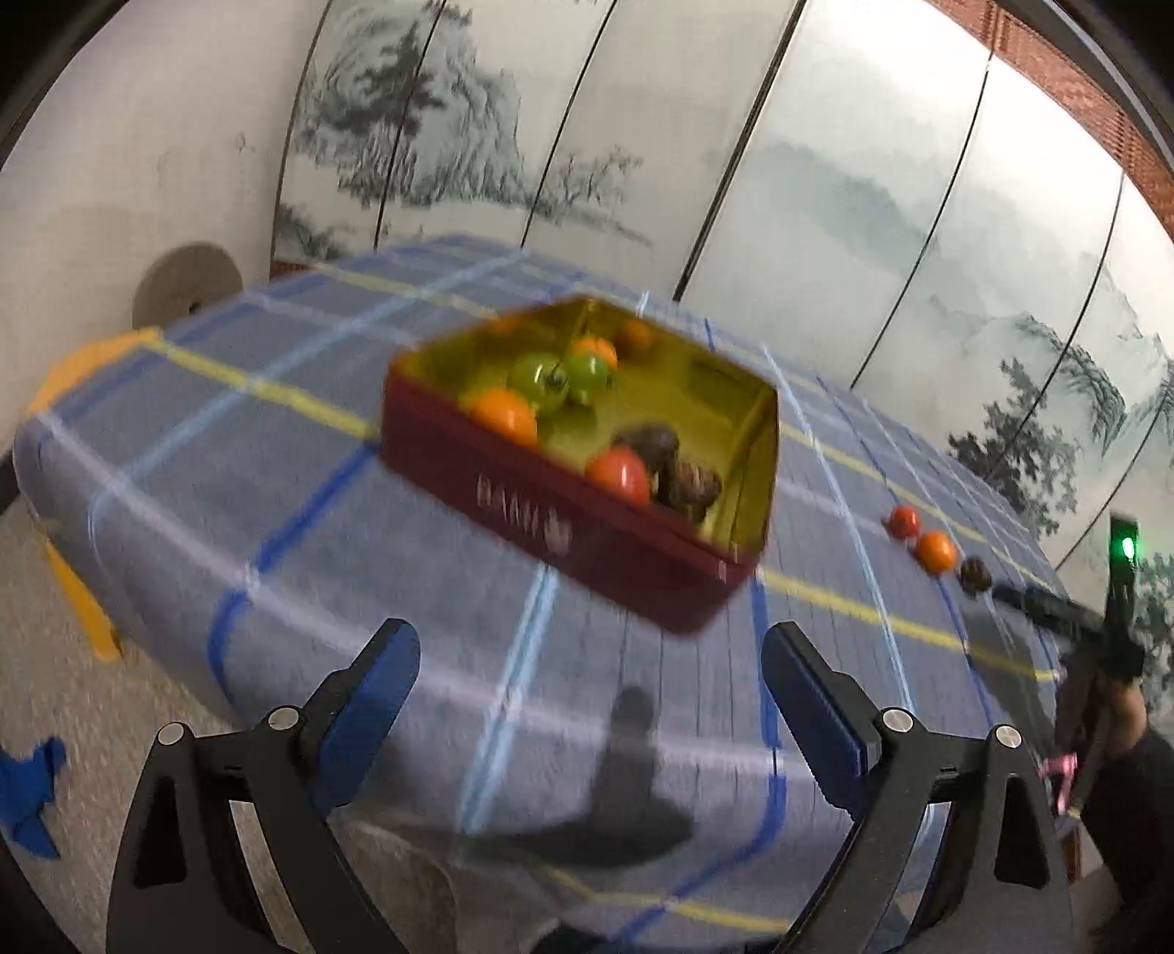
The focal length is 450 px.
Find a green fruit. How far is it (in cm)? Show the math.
Position in the image: (536, 376)
Opposite edges: (518, 358), (564, 401)
Size in the image = sqrt((564 - 518)**2 + (401 - 358)**2) = 63 px
True size ~ 3.9 cm
Depth = focal length * true size / size in the image = 450 * 3.9 / 63 = 27.9 cm
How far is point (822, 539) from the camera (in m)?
0.285
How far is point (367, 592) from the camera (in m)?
0.151
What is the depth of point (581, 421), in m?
0.294
